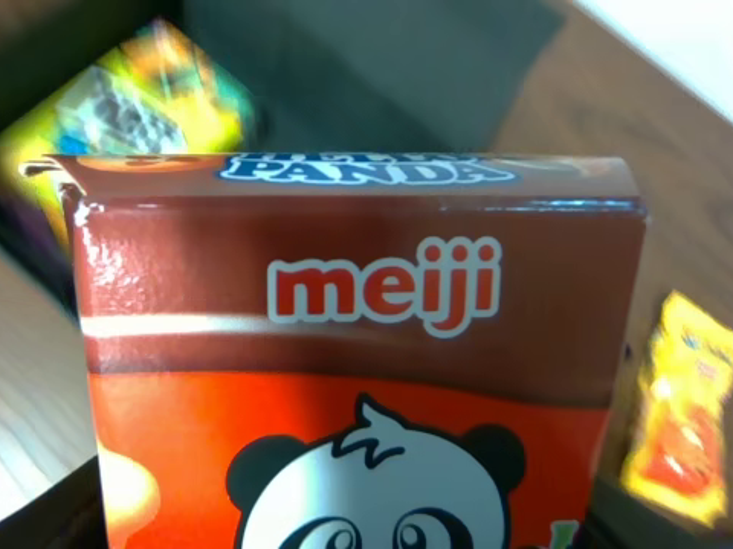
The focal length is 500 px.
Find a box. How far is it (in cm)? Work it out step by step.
Location: (353, 307)
Edges: (87, 351), (620, 348)
Size in the image = sqrt((620 - 87)**2 + (351 - 348)**2) = 533 px
Real size ~ 5.8 cm
Distance from the camera = focal length * real size / size in the image = 500 * 5.8 / 533 = 5.4 cm
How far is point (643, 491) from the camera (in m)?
0.291
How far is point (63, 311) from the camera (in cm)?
26.2
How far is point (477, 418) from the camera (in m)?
0.055
